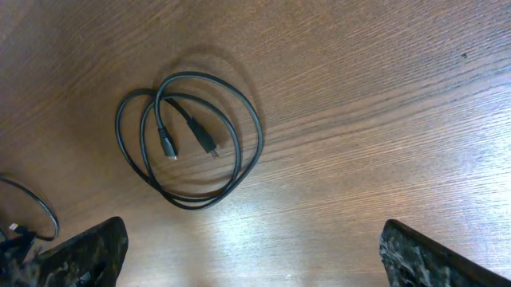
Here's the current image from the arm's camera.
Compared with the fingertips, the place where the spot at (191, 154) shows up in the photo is higher.
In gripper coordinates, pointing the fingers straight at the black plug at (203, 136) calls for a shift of 5.6 cm to the left and 4.2 cm down.
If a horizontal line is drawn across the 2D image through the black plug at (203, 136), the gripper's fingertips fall below it.
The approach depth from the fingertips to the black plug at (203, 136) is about 19.0 cm.
